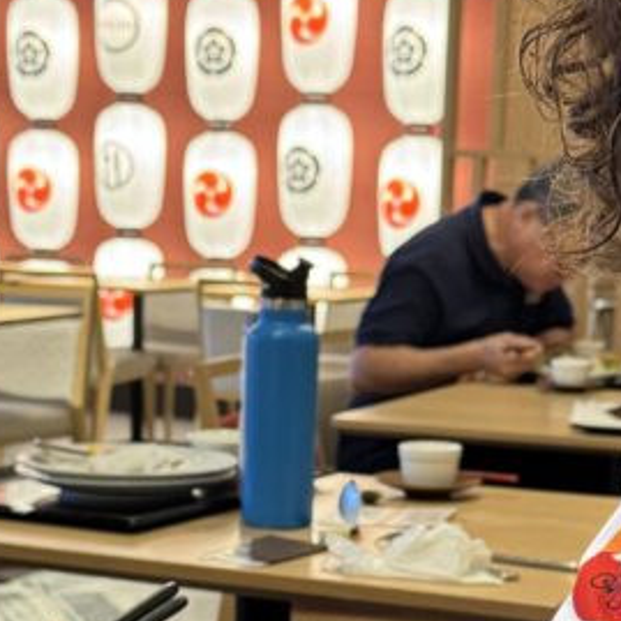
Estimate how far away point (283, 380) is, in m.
1.867
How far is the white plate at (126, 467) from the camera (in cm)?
201.4
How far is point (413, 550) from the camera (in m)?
1.783
